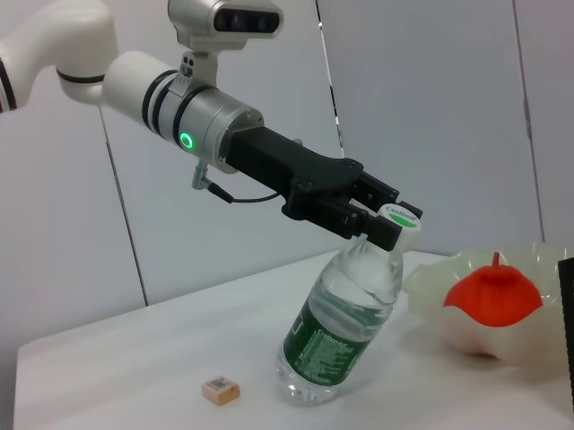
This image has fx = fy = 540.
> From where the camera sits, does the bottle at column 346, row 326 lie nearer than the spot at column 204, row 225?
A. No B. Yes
B. Yes
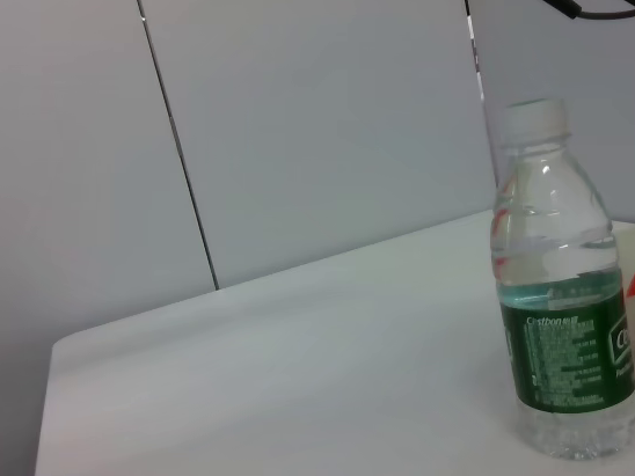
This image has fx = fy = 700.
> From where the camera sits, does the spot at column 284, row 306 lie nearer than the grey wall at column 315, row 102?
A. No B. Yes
B. Yes
